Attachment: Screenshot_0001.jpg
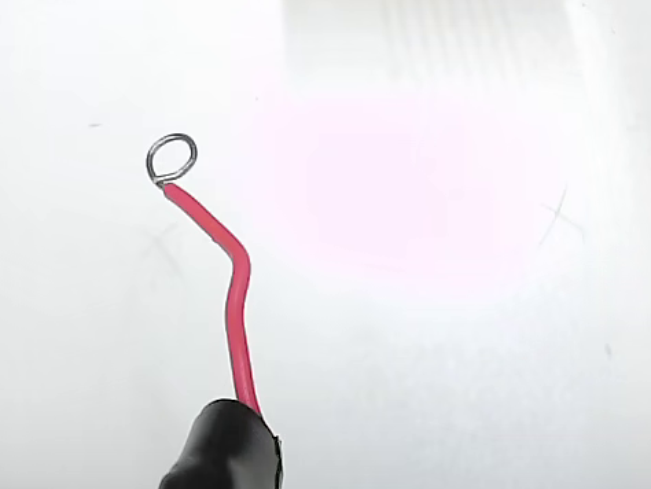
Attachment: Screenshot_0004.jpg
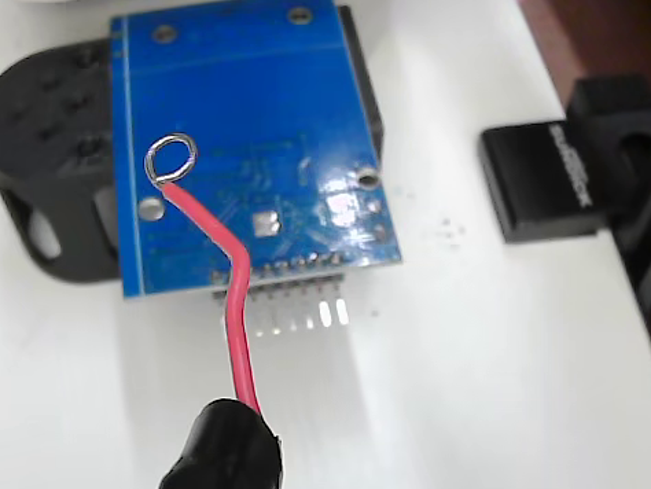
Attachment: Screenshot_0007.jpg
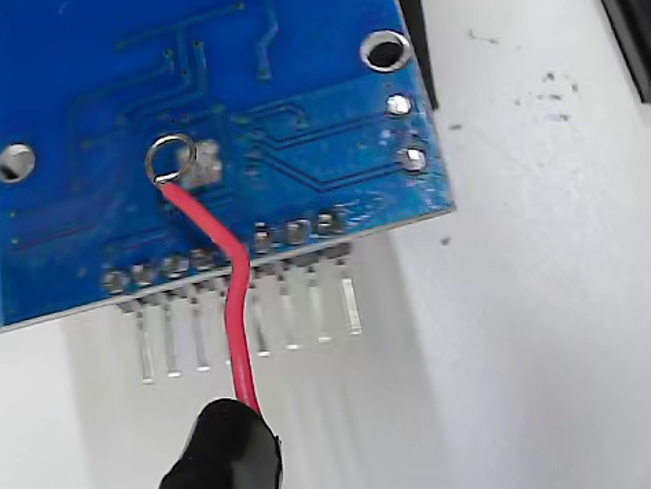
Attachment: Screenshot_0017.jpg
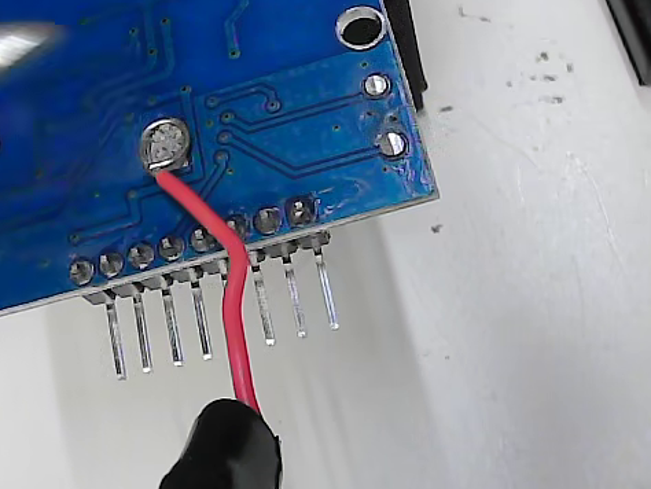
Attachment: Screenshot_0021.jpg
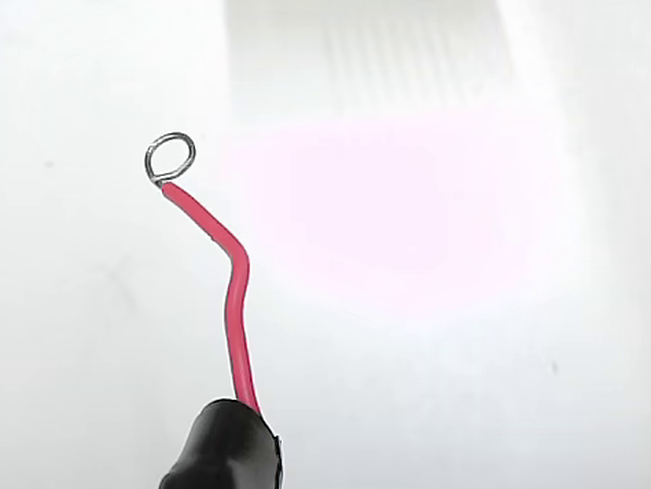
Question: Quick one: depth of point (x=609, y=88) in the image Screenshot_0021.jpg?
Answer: It's 0.300 meters away.

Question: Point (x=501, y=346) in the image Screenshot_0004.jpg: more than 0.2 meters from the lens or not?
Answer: yes

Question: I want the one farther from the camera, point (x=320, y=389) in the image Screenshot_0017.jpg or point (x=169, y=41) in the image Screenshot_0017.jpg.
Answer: My answer is point (x=320, y=389) in the image Screenshot_0017.jpg.

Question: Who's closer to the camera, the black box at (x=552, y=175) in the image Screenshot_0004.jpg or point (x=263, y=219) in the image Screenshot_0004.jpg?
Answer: The closer one is point (x=263, y=219) in the image Screenshot_0004.jpg.

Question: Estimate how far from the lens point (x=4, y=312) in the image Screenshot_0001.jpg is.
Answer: It's about 0.248 meters away.

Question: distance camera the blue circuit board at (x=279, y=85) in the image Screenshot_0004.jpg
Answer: I'd say 0.337 meters.

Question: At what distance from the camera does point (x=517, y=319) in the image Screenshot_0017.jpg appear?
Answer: About 0.210 meters.

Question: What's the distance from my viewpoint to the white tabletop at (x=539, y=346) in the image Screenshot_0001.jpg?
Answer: Close to 0.246 meters.

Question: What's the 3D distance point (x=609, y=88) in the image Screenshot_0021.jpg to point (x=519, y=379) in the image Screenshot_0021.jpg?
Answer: The distance is about 0.108 meters.

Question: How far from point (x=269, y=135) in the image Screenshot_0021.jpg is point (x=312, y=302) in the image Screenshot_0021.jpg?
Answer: Just about 0.056 meters.

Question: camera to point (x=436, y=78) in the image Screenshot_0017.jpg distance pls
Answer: About 0.234 meters.

